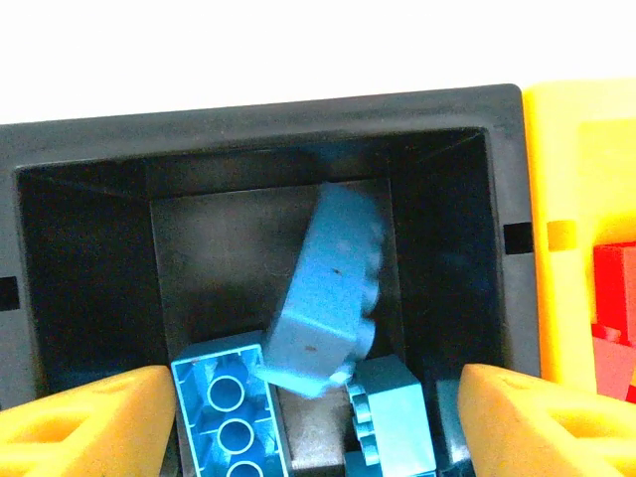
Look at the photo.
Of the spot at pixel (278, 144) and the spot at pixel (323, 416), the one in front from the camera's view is the spot at pixel (278, 144).
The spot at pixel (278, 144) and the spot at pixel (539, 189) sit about 0.057m from each other.
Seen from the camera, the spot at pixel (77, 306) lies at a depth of 0.097m.
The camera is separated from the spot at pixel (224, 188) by 0.142m.
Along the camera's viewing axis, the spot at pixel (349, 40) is 0.159m out.
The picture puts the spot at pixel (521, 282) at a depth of 0.087m.
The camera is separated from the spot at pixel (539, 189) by 0.084m.
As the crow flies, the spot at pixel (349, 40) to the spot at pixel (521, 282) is 0.121m.
